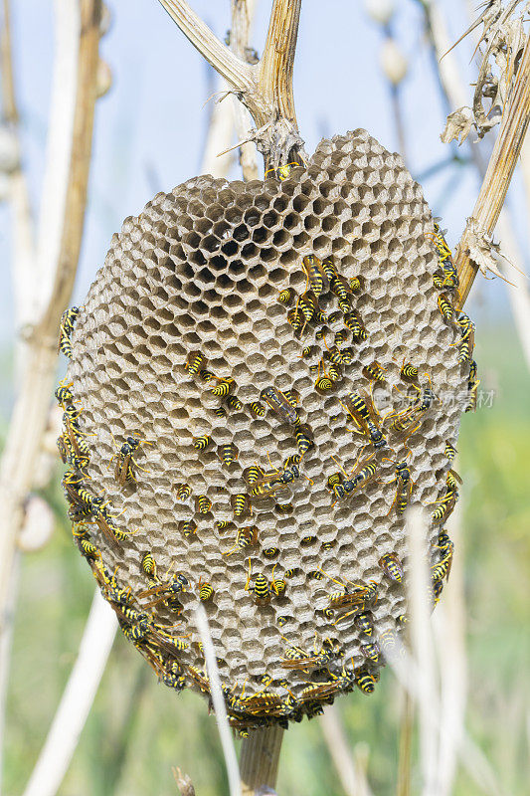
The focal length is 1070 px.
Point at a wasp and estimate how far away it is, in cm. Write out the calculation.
Position in the image: (401, 486)
Edge pixels: (400, 515), (409, 451)
Apparent size = √((409 − 400)² + (515 − 451)²) = 65 px
Physical size ≈ 1.5 cm
Distance from the camera = focal length × physical size ÷ apparent size = 1070 × 1.5 ÷ 65 = 24.7 cm
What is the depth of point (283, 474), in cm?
24.3
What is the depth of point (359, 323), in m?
0.243
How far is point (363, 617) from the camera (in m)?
0.251
